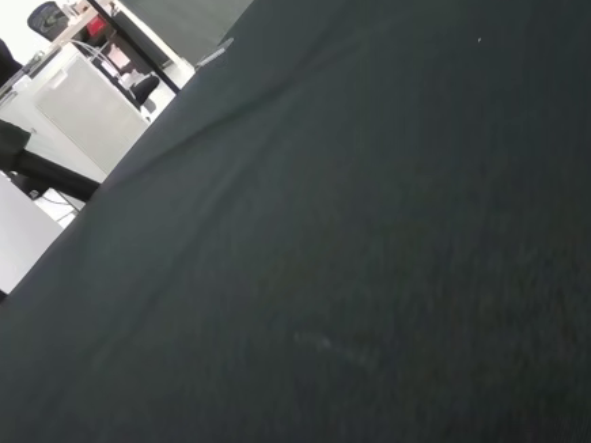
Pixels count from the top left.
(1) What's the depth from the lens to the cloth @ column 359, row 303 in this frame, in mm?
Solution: Estimated at 242 millimeters.
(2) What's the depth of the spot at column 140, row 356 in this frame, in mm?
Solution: Estimated at 330 millimeters.
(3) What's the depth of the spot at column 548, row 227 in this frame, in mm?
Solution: Estimated at 208 millimeters.
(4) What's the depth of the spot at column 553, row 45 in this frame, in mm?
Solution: Estimated at 282 millimeters.
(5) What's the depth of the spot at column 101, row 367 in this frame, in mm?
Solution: Estimated at 351 millimeters.
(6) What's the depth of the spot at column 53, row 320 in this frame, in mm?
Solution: Estimated at 461 millimeters.
